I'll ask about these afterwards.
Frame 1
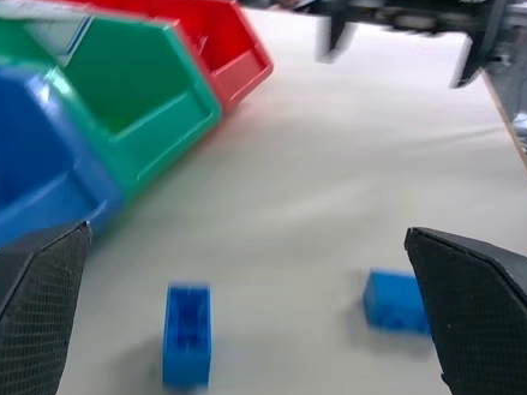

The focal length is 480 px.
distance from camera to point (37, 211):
17 centimetres.
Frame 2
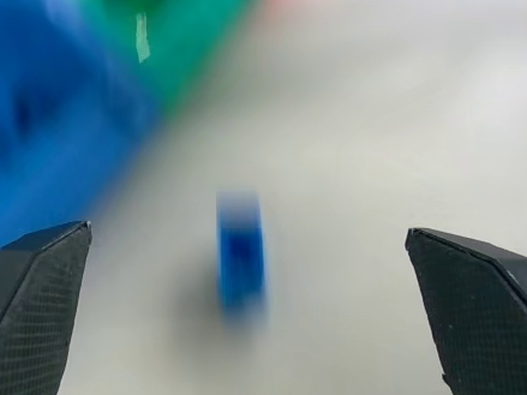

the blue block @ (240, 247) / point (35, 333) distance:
10 centimetres.
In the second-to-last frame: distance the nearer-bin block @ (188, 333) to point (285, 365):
4 centimetres.
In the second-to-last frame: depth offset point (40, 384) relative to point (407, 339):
-13 centimetres.
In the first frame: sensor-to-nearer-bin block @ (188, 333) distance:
16 centimetres.
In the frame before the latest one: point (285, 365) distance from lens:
18 centimetres.
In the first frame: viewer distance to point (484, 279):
8 centimetres.
